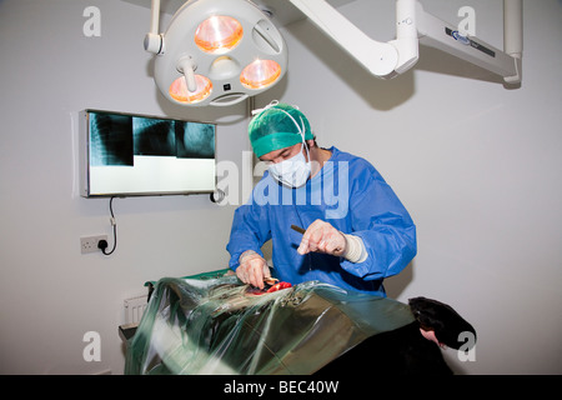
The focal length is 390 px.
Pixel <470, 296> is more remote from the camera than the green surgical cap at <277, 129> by 0.42 meters.
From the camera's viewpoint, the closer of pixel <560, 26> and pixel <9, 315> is pixel <560, 26>.
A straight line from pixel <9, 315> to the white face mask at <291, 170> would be 1.63 meters long.
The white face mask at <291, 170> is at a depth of 1.43 meters.
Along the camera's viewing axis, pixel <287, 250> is 1.56 meters out.
